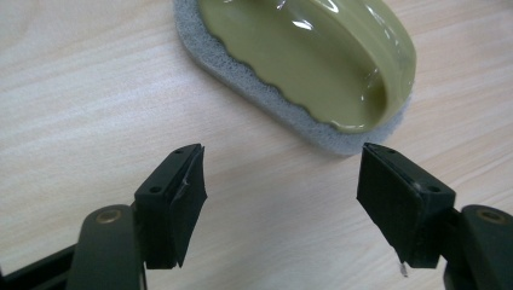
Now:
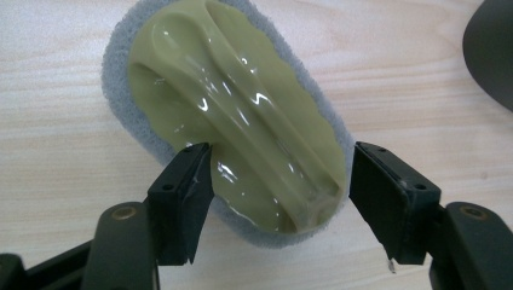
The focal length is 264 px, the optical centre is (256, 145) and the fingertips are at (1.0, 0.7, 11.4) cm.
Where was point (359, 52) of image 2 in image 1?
out of view
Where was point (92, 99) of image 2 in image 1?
[166, 57]
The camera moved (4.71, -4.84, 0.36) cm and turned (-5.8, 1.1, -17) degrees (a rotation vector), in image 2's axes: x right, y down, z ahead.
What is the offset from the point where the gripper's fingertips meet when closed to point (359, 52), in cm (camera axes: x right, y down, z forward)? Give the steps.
Match in image 1: out of view, so can't triangulate
Estimated depth ≈ 15.1 cm
Right of the camera = (x - centre x) × depth / focal length = (359 - 256) × 15.1 / 264 = 5.9 cm
Down from the camera = (y - centre y) × depth / focal length = (52 - 145) × 15.1 / 264 = -5.3 cm
Offset = (right, down, depth) - fingertips = (5.9, -5.3, 15.1) - (1.0, 0.7, 11.4) = (4.9, -6.0, 3.7) cm
Between the fingers? no
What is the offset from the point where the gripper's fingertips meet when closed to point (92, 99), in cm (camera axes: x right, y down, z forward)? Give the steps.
Match in image 1: (166, 57)
Lens distortion: small
With the camera's turn undone = (166, 57) rotated by (5.8, -1.1, 17) degrees = (191, 1)
Parallax in x = 191 - 92 = 99 px
Pixels from centre = 191 - 256 = -65 px
Depth = (focal length × move right - pixels from centre × move ahead) / parallax = (264 × 4.71 - (-65) × 0.36) / 99 = (1243.44 - (-23.4)) / 99 = 1266.84 / 99 = 12.8 cm
Right of the camera = (x - centre x) × depth / focal length = (92 - 256) × 12.8 / 264 = -8.0 cm
Down from the camera = (y - centre y) × depth / focal length = (99 - 145) × 12.8 / 264 = -2.2 cm
Offset = (right, down, depth) - fingertips = (-8.0, -2.2, 12.8) - (1.0, 0.7, 11.4) = (-9.0, -2.9, 1.4) cm
Between the fingers? no
